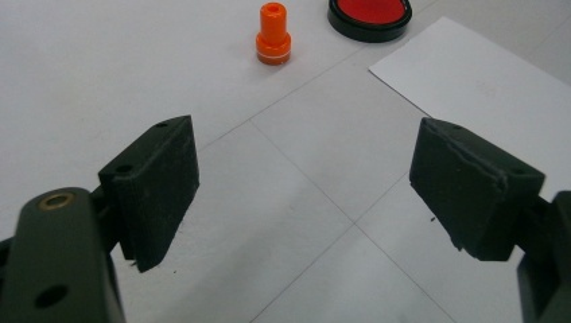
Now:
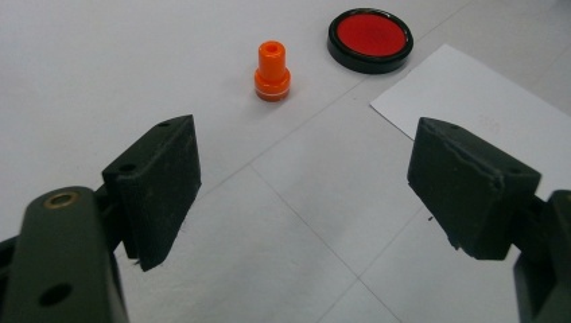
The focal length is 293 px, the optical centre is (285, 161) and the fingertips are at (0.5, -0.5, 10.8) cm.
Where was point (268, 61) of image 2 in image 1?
[269, 21]
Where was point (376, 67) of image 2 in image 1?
[375, 36]
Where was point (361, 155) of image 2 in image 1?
[359, 114]
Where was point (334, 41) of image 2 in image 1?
[334, 9]
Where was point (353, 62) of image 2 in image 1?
[353, 30]
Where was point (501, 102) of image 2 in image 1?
[498, 70]
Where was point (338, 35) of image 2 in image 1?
[338, 4]
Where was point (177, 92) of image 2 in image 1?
[180, 55]
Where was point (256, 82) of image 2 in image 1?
[257, 45]
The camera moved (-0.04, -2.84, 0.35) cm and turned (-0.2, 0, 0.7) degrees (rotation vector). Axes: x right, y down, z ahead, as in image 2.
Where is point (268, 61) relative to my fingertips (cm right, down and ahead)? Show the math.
In image 1: (269, 21)
Lens distortion: small
Without the rotation = (269, 21) rotated by (0.2, 0, -0.7) degrees = (267, 20)
Shift in y = 20 − 61 = -41 px
Pixels from centre = 20 − 161 = -141 px
Depth = (focal length × move down − pixels from centre × move ahead) ÷ shift = (293 × (-2.84) − (-141) × 0.35) ÷ (-41) = (-832.12 − (-49.35)) ÷ (-41) = -782.77 ÷ (-41) = 19.1 cm
Right of the camera = (x − centre x) × depth ÷ focal length = (268 − 285) × 19.1 ÷ 293 = -1.1 cm
Down from the camera = (y − centre y) × depth ÷ focal length = (61 − 161) × 19.1 ÷ 293 = -6.5 cm
Offset = (right, down, depth) − fingertips = (-1.1, -6.5, 19.1) − (0.5, -0.5, 10.8) = (-1.6, -6.0, 8.3) cm
Would the fingertips close on that exact spot? no
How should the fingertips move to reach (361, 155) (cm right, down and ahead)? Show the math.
In image 1: (359, 114)
Lens distortion: small
Without the rotation = (359, 114) rotated by (0.2, 0, -0.7) degrees = (358, 112)
Shift in y = 112 − 155 = -43 px
Pixels from centre = 112 − 161 = -49 px
Depth = (focal length × move down − pixels from centre × move ahead) ÷ shift = (293 × (-2.84) − (-49) × 0.35) ÷ (-43) = (-832.12 − (-17.15)) ÷ (-43) = -814.97 ÷ (-43) = 19.0 cm
Right of the camera = (x − centre x) × depth ÷ focal length = (361 − 285) × 19.0 ÷ 293 = 4.9 cm
Down from the camera = (y − centre y) × depth ÷ focal length = (155 − 161) × 19.0 ÷ 293 = -0.4 cm
Offset = (right, down, depth) − fingertips = (4.9, -0.4, 19.0) − (0.5, -0.5, 10.8) = (4.4, 0.1, 8.2) cm
Would the fingertips close on that exact spot? no
